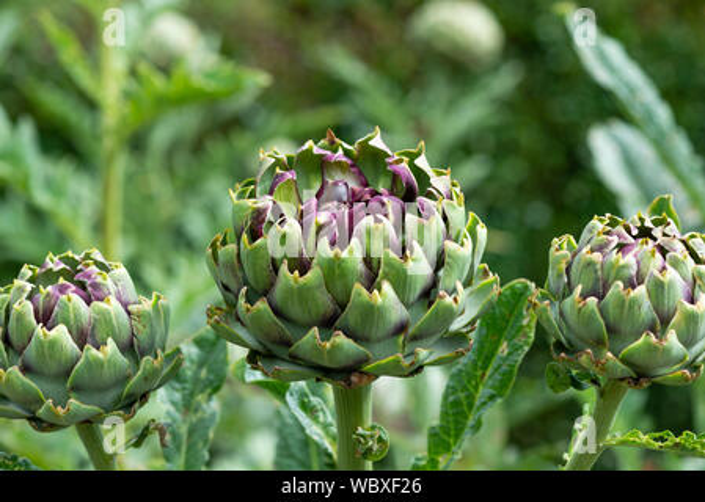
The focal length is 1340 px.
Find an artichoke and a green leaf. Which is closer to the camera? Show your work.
Artichoke: at (349, 264), depth ~ 46.4 cm
Green leaf: at (482, 374), depth ~ 56.5 cm
Comparison: 46.4 < 56.5
Answer: artichoke
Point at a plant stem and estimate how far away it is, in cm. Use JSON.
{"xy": [600, 422], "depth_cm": 52.4}
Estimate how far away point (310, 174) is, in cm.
50.3
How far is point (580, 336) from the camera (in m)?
0.495
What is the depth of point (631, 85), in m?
0.703
